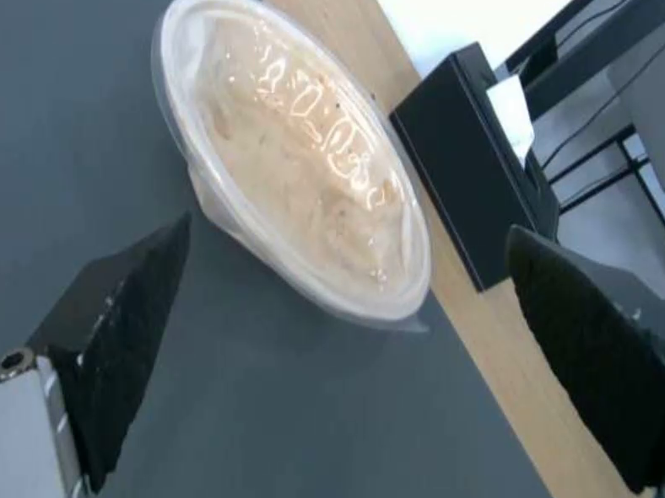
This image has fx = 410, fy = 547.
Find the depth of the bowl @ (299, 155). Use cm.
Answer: Estimated at 30.0 centimeters.
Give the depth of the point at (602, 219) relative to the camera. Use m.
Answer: That's 2.488 meters.
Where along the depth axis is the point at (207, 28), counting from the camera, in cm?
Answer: The depth is 23.6 centimeters.
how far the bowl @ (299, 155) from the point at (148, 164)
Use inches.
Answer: That's roughly 4.1 inches.
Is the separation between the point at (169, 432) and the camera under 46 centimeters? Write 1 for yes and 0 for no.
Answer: 1
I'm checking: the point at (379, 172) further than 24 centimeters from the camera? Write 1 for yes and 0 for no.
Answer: 1
